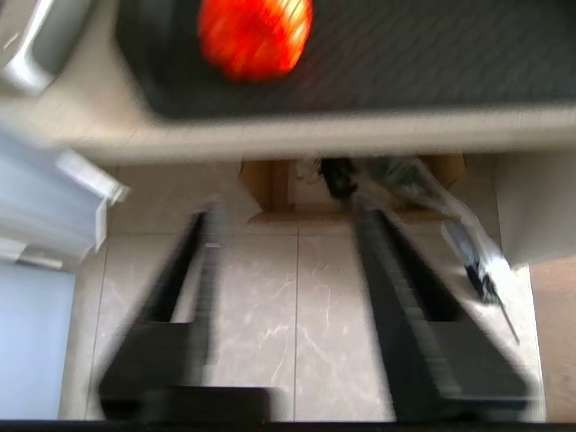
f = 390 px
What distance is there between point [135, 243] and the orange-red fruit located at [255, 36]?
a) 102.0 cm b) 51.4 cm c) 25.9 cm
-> a) 102.0 cm
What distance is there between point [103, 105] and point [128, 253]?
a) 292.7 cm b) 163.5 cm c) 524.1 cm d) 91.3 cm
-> d) 91.3 cm
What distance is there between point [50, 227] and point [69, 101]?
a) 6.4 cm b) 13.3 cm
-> b) 13.3 cm
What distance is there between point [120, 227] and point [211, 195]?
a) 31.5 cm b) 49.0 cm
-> a) 31.5 cm
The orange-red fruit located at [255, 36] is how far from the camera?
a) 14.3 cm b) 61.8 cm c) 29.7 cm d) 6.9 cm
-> c) 29.7 cm
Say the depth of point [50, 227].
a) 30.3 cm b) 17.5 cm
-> a) 30.3 cm
